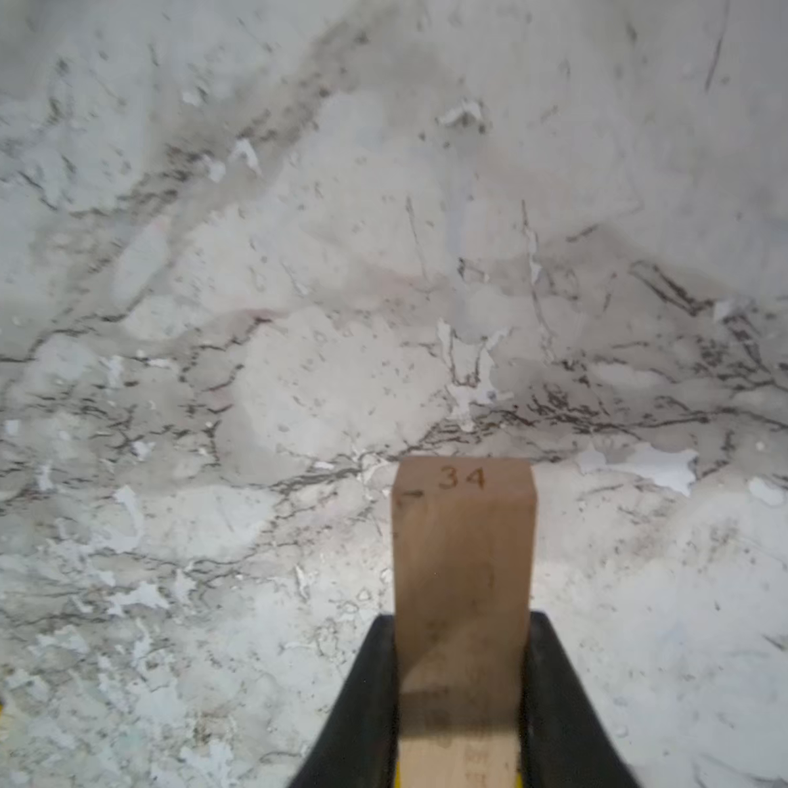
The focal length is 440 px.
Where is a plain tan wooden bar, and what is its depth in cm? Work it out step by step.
Location: (465, 504)
Edges: (394, 622), (528, 622)
Size in the image = 528 - 394 = 134 px
True size ~ 2.3 cm
Depth = focal length * true size / size in the image = 440 * 2.3 / 134 = 7.6 cm
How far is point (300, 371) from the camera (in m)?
0.135
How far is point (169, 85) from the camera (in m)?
0.122
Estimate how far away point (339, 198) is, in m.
0.122
